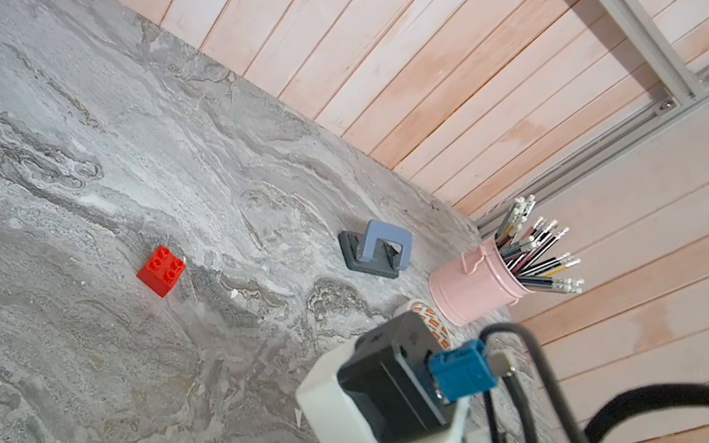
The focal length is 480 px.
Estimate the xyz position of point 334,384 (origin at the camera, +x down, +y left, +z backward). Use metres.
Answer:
(0.051, 0.008, -0.158)

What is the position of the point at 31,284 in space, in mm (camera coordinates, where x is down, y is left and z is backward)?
(45, 249, -320)

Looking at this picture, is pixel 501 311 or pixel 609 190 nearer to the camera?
pixel 501 311

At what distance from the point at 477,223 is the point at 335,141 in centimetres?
41.0

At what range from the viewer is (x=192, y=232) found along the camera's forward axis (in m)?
0.47

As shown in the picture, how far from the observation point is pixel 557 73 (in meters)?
0.88

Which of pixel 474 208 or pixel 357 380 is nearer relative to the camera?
pixel 357 380

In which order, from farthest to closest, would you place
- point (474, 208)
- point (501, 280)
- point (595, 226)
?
point (474, 208) → point (595, 226) → point (501, 280)

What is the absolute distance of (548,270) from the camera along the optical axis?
0.74 meters

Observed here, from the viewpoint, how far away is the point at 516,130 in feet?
3.11

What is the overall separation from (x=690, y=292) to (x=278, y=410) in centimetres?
70.1

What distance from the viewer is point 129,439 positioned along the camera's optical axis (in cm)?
31.5

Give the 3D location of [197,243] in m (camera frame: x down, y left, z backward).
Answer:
(0.022, 0.164, -0.470)

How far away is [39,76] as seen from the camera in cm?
43.4

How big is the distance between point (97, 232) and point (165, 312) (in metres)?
0.09

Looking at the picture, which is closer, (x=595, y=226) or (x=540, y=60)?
(x=540, y=60)

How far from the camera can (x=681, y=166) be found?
0.93 meters

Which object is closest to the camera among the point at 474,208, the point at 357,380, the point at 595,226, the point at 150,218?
the point at 357,380

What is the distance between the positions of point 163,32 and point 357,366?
24.16 inches

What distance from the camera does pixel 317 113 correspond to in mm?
807

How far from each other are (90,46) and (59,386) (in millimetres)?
383

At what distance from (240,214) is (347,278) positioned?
16.7 centimetres

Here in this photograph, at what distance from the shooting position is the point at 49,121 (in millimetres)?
414
